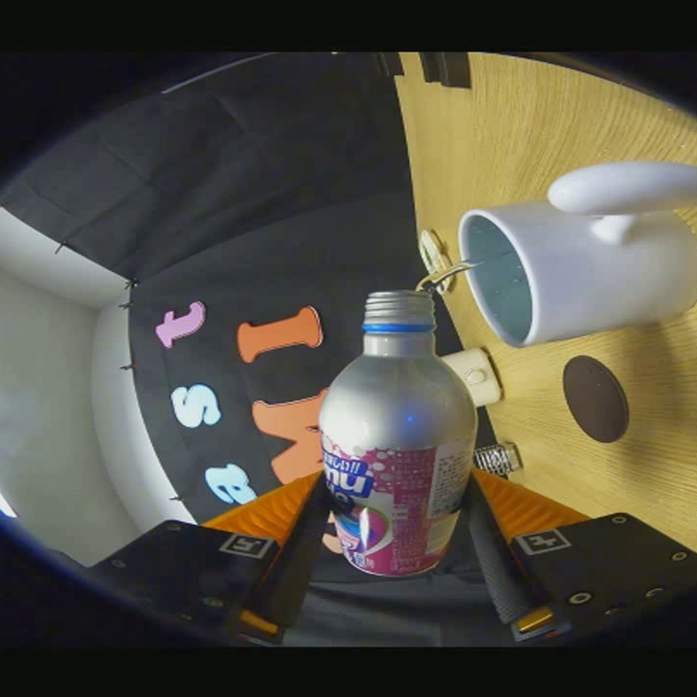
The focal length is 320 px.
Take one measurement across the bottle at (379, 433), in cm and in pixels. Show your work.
Physical size ~ 5.6 cm
Edge pixels: (322, 433), (475, 433)
Size in pixels = 475 - 322 = 153 px
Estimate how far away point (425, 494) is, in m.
0.106
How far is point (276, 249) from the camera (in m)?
0.750
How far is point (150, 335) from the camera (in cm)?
80.9
